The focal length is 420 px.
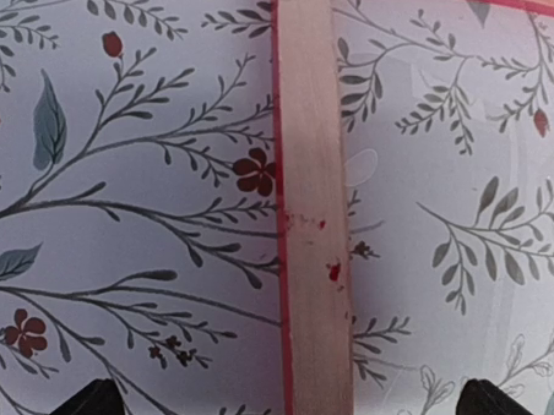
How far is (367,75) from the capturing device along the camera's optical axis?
128mm

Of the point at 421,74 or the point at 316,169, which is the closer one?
the point at 316,169

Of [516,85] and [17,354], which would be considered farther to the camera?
[516,85]

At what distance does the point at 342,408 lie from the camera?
0.11 meters

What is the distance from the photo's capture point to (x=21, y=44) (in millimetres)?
118

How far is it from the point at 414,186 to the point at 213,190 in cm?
6.2

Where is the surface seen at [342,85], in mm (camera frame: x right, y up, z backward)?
(21, 39, -127)

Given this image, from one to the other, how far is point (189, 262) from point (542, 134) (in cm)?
13.3

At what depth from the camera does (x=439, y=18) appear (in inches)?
5.21

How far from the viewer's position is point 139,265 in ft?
0.39

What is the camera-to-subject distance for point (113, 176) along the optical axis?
0.12 meters

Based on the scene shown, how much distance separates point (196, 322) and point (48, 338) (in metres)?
0.05

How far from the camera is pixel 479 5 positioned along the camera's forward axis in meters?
0.14

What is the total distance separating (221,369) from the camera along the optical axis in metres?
0.12

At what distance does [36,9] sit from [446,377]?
0.622 feet

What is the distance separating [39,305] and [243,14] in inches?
4.44

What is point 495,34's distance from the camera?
0.13 meters

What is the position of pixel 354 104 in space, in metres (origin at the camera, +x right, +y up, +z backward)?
(0.024, 0.032, -0.127)

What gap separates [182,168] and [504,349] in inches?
4.88

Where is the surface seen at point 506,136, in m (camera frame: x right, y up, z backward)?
(0.081, 0.025, -0.132)
